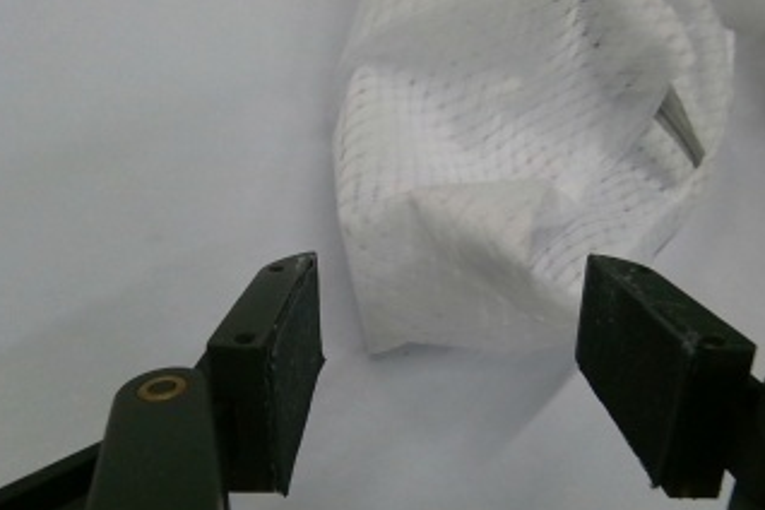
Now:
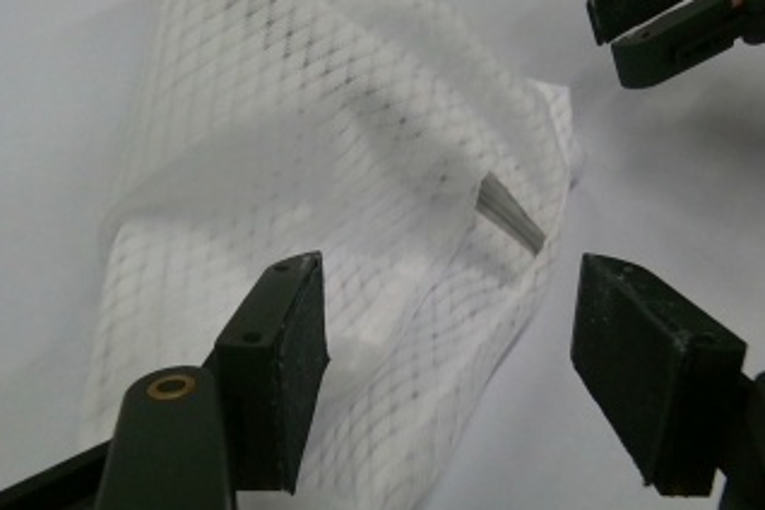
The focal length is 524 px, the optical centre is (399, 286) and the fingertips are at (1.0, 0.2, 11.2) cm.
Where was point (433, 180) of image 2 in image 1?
[623, 79]
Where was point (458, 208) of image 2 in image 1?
[639, 110]
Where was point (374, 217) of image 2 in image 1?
[563, 106]
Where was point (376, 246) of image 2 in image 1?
[558, 134]
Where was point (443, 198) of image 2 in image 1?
[630, 96]
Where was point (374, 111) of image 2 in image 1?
[598, 1]
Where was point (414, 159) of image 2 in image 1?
[613, 57]
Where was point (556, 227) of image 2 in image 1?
[714, 148]
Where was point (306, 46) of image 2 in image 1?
out of view
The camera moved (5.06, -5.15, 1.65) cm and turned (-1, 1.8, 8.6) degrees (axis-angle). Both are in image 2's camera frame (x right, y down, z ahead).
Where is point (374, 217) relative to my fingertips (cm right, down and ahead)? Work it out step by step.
Same point in image 1: (563, 106)
Lens distortion: small
Without the rotation = (563, 106) rotated by (1, -1.8, -8.6) degrees = (517, 76)
Disparity in x = 517 - 374 = 143 px
Pixels from centre = 517 - 399 = 118 px
Depth = (focal length * move right - pixels from centre * move ahead) / disparity = (524 * 5.06 - 118 * 1.65) / 143 = (2651.44 - 194.7) / 143 = 2456.74 / 143 = 17.2 cm
Right of the camera = (x - centre x) * depth / focal length = (374 - 399) * 17.2 / 524 = -0.8 cm
Down from the camera = (y - centre y) * depth / focal length = (217 - 286) * 17.2 / 524 = -2.3 cm
From the fingertips = (right, down, depth) - fingertips = (-0.8, -2.3, 17.2) - (1.0, 0.2, 11.2) = (-1.8, -2.5, 6.0) cm
Would the fingertips close on that exact spot? no
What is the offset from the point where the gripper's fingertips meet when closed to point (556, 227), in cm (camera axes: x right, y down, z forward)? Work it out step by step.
Same point in image 1: (714, 148)
Lens distortion: small
Without the rotation = (714, 148) rotated by (1, -1.8, -8.6) degrees = (669, 97)
Disparity in y = 97 - 227 = -130 px
Pixels from centre = 97 - 286 = -189 px
Depth = (focal length * move down - pixels from centre * move ahead) / disparity = (524 * (-5.15) - (-189) * 1.65) / (-130) = (-2698.6 - (-311.85)) / (-130) = -2386.75 / (-130) = 18.4 cm
Right of the camera = (x - centre x) * depth / focal length = (556 - 399) * 18.4 / 524 = 5.5 cm
Down from the camera = (y - centre y) * depth / focal length = (227 - 286) * 18.4 / 524 = -2.1 cm
From the fingertips = (right, down, depth) - fingertips = (5.5, -2.1, 18.4) - (1.0, 0.2, 11.2) = (4.5, -2.3, 7.2) cm
Would the fingertips close on that exact spot? no
